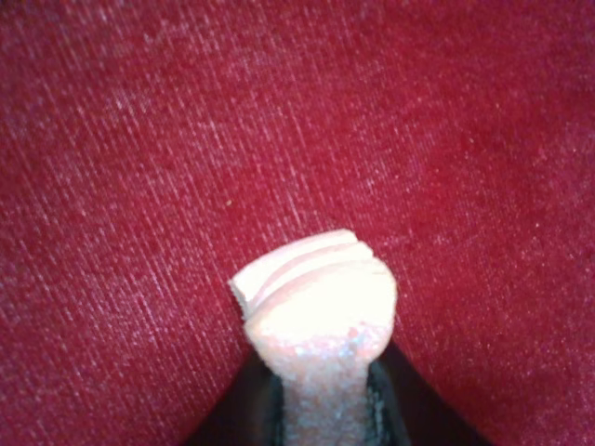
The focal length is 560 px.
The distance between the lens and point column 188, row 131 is 4.9 inches.
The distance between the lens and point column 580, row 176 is 5.5 inches.
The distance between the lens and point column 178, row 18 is 4.8 inches.
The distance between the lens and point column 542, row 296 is 5.7 inches.
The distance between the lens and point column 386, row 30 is 5.0 inches.
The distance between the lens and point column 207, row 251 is 5.2 inches.
